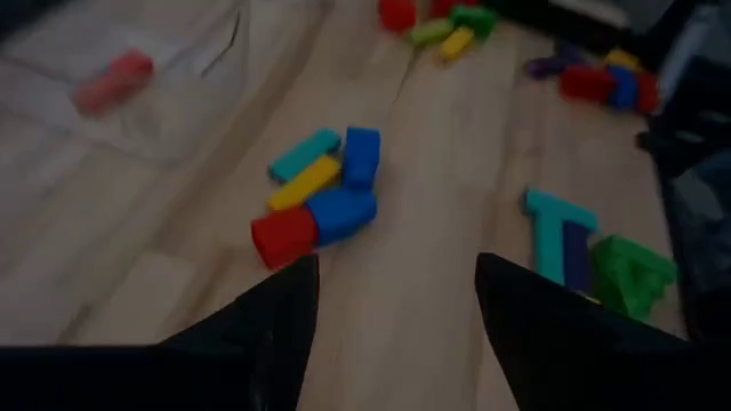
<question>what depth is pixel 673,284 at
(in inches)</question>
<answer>around 14.6 inches</answer>
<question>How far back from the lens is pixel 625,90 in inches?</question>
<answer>around 19.5 inches</answer>
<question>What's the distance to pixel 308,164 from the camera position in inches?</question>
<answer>around 13.5 inches</answer>
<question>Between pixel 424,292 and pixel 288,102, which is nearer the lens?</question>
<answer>pixel 424,292</answer>
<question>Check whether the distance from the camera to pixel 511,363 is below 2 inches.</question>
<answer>no</answer>
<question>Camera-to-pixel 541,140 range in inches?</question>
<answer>around 17.7 inches</answer>
